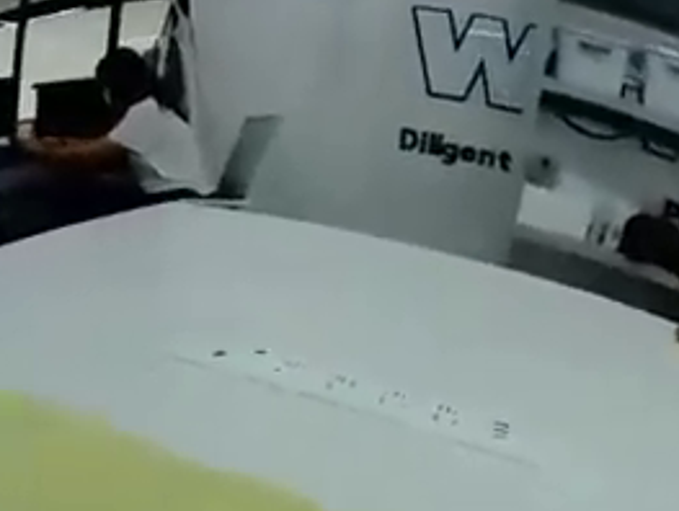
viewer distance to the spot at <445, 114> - 2.50 metres
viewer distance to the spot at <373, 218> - 2.67 metres
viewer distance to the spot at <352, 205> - 2.69 metres
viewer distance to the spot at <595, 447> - 0.37 metres
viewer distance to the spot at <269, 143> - 2.02 metres
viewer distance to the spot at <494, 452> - 0.34 metres
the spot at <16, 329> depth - 0.44 metres
